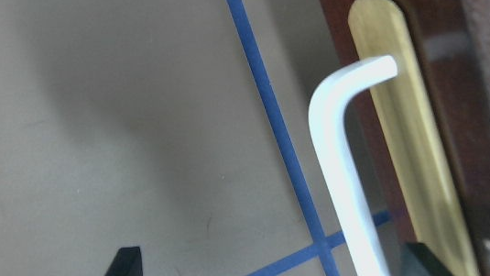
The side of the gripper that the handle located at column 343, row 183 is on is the right.
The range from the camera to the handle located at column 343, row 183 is 137 millimeters.
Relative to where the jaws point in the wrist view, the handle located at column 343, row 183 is 33 millimeters up.
